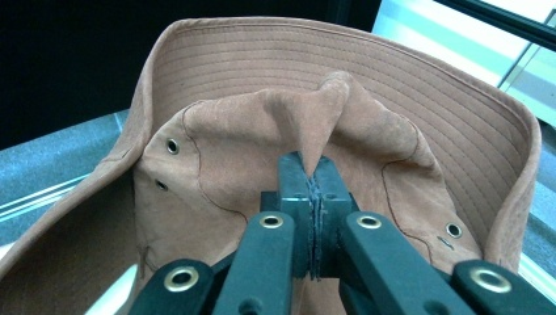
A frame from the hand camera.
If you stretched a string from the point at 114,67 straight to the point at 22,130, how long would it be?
47.1cm.
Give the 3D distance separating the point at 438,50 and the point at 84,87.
158.4cm.
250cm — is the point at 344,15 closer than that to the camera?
Yep.
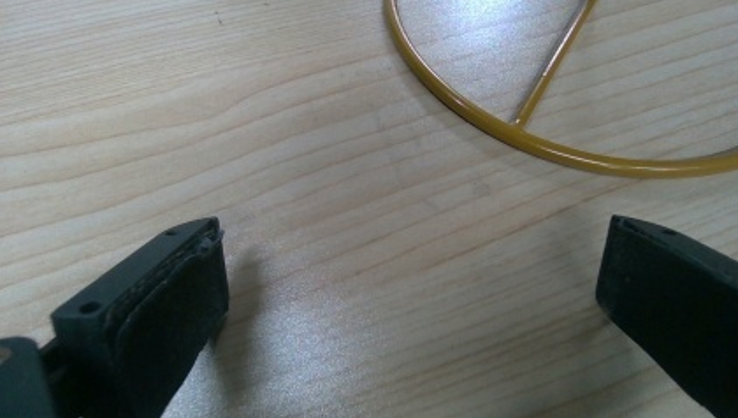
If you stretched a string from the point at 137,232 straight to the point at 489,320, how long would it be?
11.2cm.
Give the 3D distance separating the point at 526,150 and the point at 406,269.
5.9cm.
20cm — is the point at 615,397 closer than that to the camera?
Yep.
